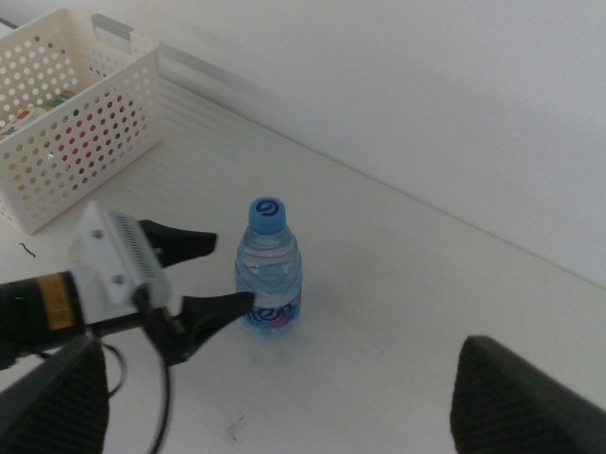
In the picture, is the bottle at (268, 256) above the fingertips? Yes.
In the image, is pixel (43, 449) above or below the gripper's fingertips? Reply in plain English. In the image, pixel (43, 449) is below the gripper's fingertips.
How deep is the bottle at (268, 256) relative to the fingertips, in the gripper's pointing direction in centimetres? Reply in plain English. Looks like 36.2 cm.
